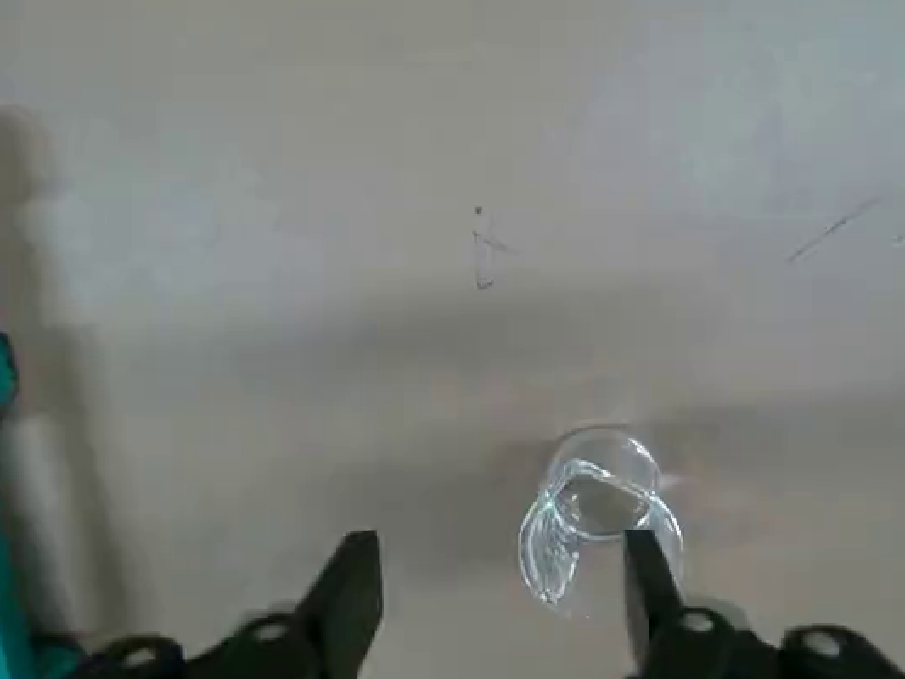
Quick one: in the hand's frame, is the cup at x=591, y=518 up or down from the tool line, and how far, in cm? 3 centimeters down
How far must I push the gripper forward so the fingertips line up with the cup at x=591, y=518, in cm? ~10 centimeters
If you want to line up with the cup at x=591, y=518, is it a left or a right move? right
